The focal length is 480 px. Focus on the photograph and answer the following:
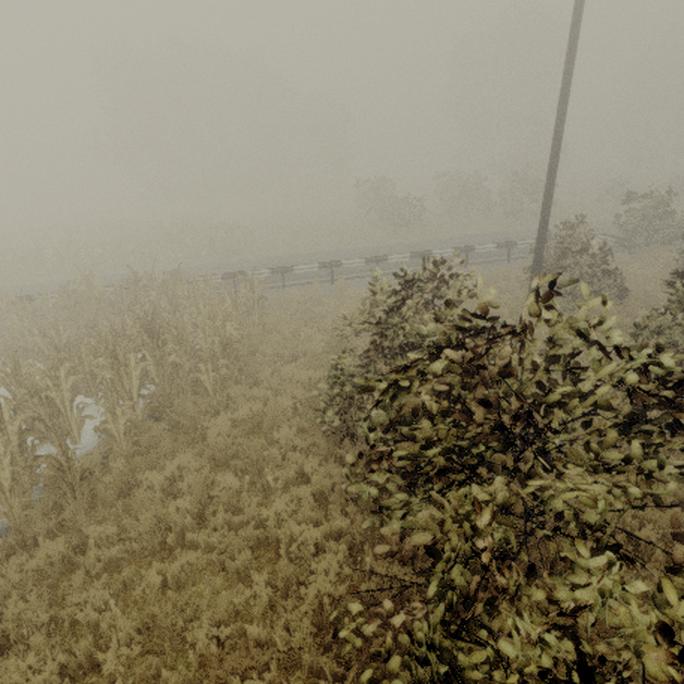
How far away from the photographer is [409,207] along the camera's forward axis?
107ft

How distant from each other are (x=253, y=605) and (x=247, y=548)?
0.71 meters

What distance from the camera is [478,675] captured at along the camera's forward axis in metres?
2.66

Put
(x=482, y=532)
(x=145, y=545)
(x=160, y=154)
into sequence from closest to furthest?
(x=482, y=532), (x=145, y=545), (x=160, y=154)

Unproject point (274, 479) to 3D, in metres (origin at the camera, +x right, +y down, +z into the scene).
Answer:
(-1.13, 2.28, 7.78)

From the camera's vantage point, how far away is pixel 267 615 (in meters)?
5.56

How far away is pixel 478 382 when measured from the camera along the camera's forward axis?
14.8 ft

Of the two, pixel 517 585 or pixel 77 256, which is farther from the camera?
pixel 77 256

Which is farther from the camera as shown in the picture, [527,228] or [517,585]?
[527,228]

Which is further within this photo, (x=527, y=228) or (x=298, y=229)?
(x=298, y=229)

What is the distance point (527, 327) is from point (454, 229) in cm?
2995

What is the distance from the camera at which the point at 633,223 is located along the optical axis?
21.2m

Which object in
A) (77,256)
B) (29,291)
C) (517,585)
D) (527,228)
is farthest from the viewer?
(527,228)

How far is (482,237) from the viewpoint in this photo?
2745 cm

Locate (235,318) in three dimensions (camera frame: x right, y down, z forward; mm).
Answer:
(-3112, -679, 13708)

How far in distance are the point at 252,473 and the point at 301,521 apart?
179 centimetres
